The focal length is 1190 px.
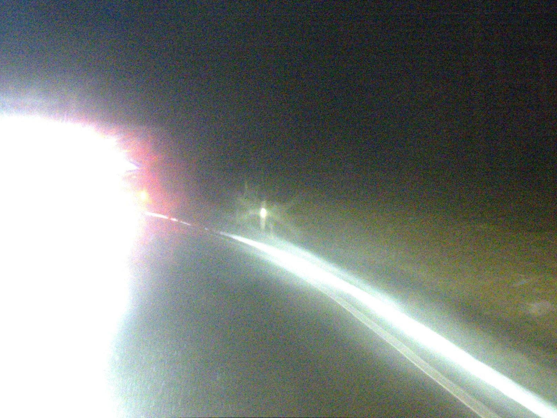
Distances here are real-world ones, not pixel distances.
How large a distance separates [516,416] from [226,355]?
11.9ft

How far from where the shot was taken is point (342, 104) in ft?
140

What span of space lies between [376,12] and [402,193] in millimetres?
5288

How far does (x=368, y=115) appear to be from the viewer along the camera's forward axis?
140 ft

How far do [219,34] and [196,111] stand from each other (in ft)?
61.8

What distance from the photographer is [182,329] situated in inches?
527

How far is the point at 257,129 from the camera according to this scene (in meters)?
56.4

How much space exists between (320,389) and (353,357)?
79.7 inches

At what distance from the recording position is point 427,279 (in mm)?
19241

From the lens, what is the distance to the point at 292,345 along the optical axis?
12192mm

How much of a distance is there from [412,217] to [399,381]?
1645 cm

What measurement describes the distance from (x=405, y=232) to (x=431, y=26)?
9278 mm

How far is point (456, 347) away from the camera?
1125 centimetres

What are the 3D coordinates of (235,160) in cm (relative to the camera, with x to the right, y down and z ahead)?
(-224, -249, 6130)

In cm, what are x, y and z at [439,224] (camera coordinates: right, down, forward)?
(320, 30, 2380)

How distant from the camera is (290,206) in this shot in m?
40.1

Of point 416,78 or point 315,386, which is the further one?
point 416,78

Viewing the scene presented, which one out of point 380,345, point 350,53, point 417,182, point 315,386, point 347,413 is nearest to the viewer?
point 347,413

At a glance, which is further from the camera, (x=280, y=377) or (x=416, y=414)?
(x=280, y=377)

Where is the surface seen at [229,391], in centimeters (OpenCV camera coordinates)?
(-38, 141, 930)

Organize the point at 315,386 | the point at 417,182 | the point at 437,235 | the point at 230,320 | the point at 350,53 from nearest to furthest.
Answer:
the point at 315,386, the point at 230,320, the point at 437,235, the point at 417,182, the point at 350,53

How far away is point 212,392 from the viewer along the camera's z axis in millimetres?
9216

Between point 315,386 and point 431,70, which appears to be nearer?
point 315,386
